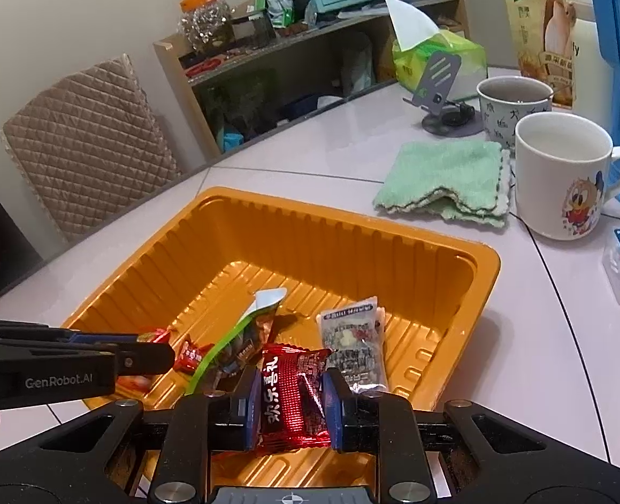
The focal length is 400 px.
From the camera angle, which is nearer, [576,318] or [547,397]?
[547,397]

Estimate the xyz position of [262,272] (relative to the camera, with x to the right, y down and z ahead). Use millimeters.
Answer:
(-44, 18, 365)

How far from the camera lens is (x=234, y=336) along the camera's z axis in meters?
0.274

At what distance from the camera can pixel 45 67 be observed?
38.50 inches

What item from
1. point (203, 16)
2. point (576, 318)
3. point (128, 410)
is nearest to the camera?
point (128, 410)

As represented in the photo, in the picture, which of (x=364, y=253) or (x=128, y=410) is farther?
(x=364, y=253)

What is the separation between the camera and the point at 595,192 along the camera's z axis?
24.6 cm

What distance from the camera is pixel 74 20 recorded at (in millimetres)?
945

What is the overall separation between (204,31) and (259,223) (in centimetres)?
90.0

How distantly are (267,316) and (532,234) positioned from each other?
0.772 ft

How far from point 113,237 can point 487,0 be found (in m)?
1.192

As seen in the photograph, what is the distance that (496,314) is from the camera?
0.875 feet

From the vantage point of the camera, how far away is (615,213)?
0.297 m

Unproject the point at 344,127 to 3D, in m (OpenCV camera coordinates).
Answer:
(0.050, -0.177, 0.551)

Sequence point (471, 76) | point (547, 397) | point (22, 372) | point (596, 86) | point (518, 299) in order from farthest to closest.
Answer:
point (471, 76) > point (596, 86) > point (518, 299) > point (547, 397) > point (22, 372)

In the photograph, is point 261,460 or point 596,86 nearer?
point 261,460

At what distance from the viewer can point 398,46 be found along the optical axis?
0.564 m

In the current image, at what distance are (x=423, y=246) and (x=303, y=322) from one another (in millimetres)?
114

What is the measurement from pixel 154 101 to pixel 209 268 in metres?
1.077

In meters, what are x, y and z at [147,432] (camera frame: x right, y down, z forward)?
(-0.037, 0.041, 0.080)

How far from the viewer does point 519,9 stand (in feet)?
1.286

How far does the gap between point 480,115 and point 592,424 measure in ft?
1.361

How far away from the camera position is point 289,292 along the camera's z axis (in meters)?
0.335
